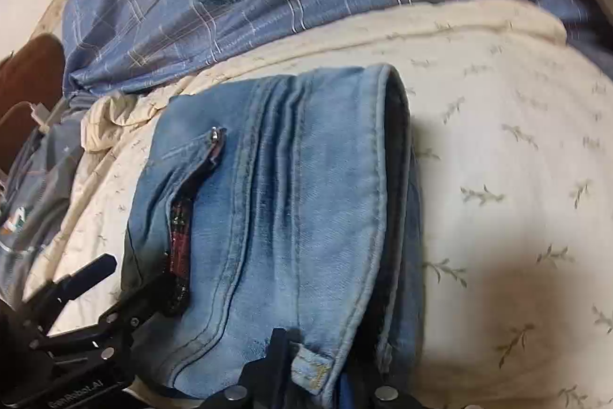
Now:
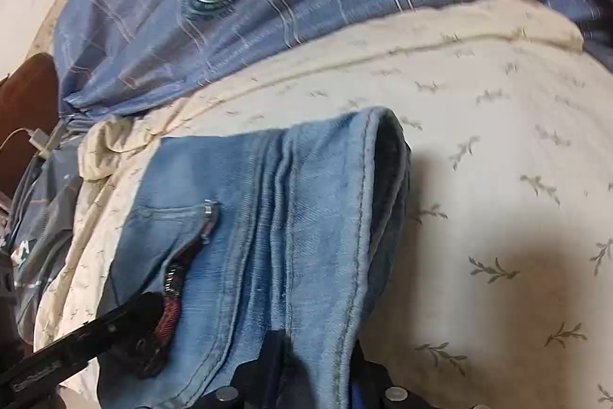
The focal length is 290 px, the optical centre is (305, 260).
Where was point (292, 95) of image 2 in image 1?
[297, 70]
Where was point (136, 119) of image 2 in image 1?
[140, 97]
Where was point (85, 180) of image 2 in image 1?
[86, 151]
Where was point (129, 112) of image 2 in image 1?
[134, 89]
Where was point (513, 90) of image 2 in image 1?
[498, 67]
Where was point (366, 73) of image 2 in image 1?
[367, 53]
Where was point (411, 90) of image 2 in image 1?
[407, 65]
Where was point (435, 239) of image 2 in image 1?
[430, 174]
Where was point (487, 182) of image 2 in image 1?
[474, 132]
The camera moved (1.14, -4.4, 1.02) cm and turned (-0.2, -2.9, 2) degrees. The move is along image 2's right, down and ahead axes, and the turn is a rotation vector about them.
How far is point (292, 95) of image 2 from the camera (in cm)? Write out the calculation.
Match in image 1: (297, 70)
Lens distortion: too large to triangulate
Estimated depth ~ 26.5 cm
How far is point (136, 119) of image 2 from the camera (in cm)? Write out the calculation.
Match in image 1: (140, 97)
Lens distortion: too large to triangulate
Estimated depth ~ 46.9 cm
